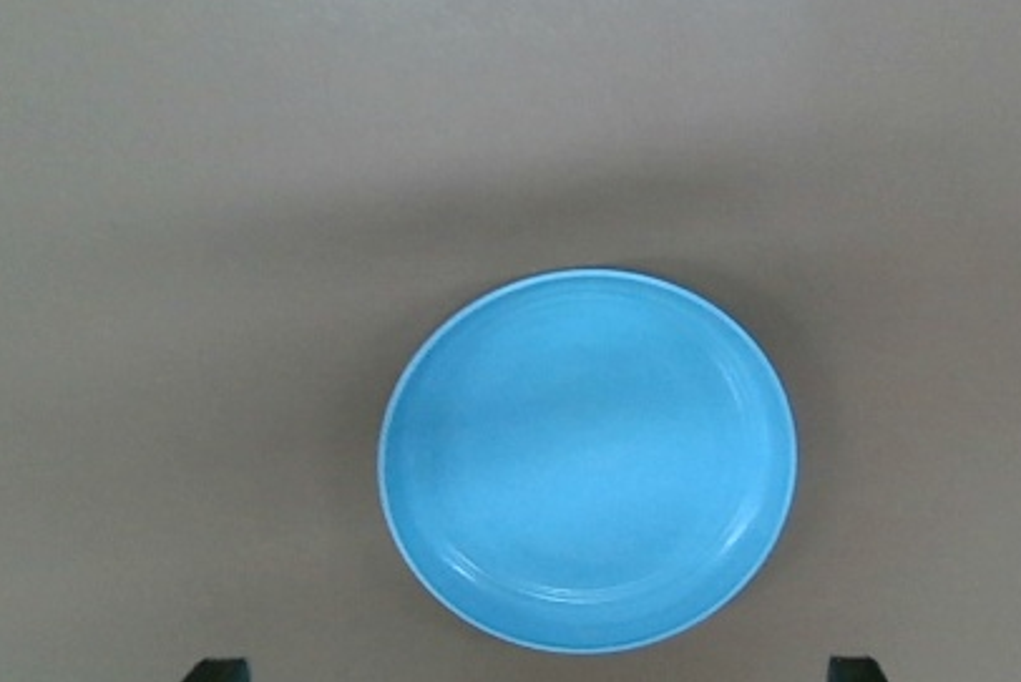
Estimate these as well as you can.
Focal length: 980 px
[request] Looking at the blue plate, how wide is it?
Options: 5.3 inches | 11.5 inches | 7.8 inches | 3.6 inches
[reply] 7.8 inches
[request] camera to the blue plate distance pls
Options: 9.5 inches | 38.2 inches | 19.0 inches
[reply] 19.0 inches
